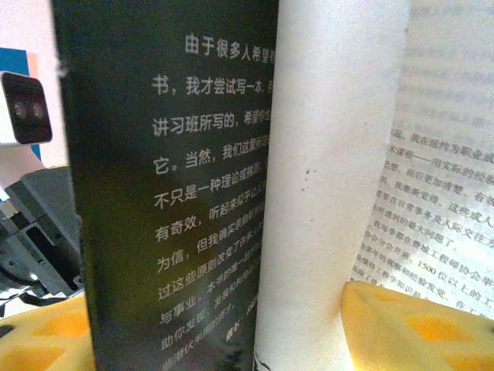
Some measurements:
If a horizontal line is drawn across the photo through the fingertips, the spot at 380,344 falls below it.
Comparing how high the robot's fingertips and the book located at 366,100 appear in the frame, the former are lower.
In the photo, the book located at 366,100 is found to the right of the gripper.
